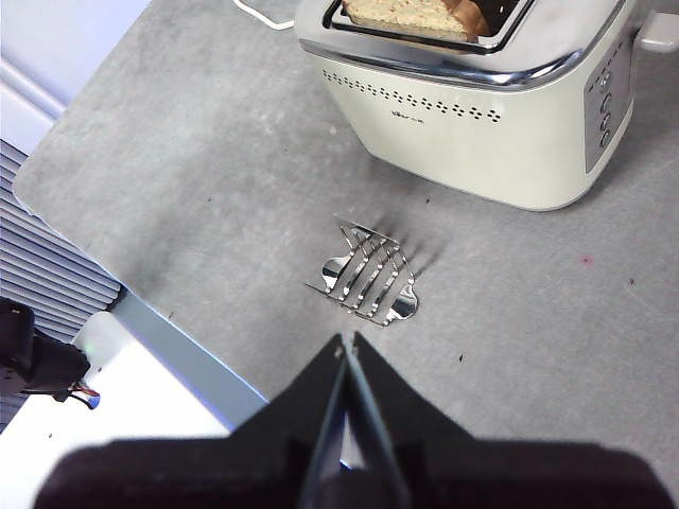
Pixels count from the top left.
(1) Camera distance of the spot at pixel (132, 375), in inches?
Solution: about 22.0 inches
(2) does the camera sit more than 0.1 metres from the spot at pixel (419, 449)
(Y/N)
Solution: N
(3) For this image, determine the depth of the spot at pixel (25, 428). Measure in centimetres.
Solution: about 59.2 centimetres
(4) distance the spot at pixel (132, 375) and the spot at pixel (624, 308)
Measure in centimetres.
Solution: about 51.1 centimetres
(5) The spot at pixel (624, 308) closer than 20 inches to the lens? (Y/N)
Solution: Y
